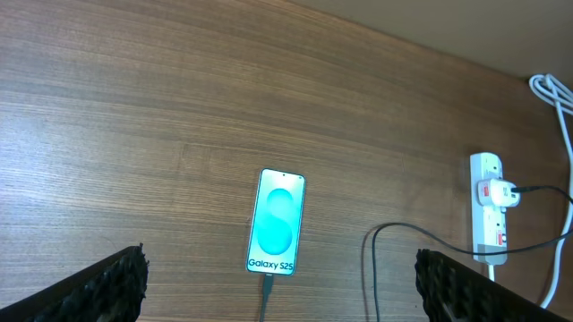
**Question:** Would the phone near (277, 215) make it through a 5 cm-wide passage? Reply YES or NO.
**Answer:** NO.

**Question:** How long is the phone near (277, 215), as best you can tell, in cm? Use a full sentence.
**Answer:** Judging from the image, the phone near (277, 215) is about 14.4 cm long.

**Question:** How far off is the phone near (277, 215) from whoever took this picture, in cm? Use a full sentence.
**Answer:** Relative to the camera, the phone near (277, 215) sits at a depth of 42.3 cm.

